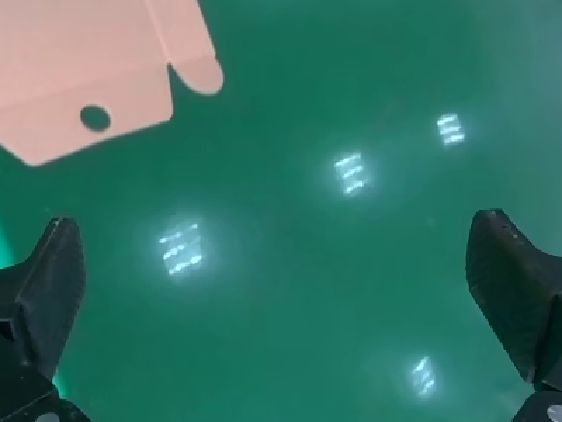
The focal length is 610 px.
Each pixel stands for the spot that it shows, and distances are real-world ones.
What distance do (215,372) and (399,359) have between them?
0.907ft

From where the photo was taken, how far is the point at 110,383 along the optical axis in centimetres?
49.0

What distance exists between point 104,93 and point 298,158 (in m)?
0.254

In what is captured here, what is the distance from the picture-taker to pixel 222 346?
0.573m

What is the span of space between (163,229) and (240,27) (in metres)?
0.221

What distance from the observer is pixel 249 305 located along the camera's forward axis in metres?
0.601

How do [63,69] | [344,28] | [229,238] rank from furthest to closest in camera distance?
[344,28], [229,238], [63,69]

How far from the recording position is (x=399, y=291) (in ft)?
2.492

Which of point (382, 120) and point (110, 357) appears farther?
point (382, 120)

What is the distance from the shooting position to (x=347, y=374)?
684 mm

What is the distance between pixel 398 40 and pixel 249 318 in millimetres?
438

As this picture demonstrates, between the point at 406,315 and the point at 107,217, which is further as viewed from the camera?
the point at 406,315

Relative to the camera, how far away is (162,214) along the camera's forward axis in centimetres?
54.2

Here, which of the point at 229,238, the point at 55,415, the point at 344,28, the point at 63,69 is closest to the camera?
the point at 55,415

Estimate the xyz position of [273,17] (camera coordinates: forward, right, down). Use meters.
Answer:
(0.641, -0.009, -0.203)

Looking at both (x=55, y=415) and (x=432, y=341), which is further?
(x=432, y=341)

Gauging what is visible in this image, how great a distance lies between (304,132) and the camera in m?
0.667

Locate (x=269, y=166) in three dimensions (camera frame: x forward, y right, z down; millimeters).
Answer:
(630, -14, -45)

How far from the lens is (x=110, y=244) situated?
0.505 metres

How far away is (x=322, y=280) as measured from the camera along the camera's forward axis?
674mm

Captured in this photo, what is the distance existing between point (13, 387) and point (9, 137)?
1.186 feet

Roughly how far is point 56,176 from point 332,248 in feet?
1.043

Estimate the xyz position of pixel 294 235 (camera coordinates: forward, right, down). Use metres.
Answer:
(0.650, 0.012, 0.026)
